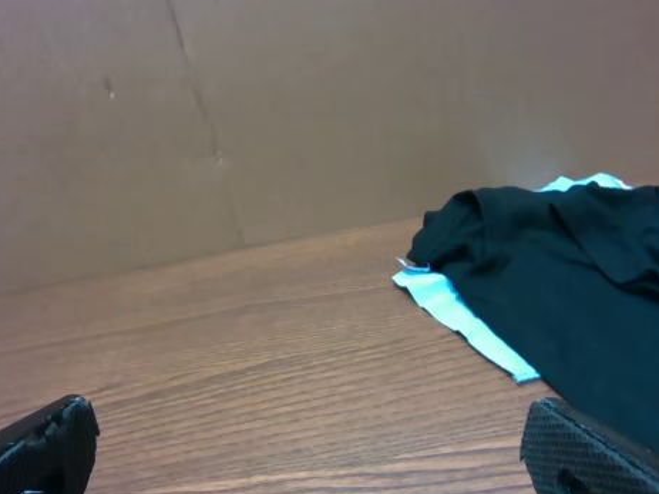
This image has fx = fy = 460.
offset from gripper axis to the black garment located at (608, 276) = right 9.4 inches and down 3.9 inches
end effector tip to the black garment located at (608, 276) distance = 14.4 inches
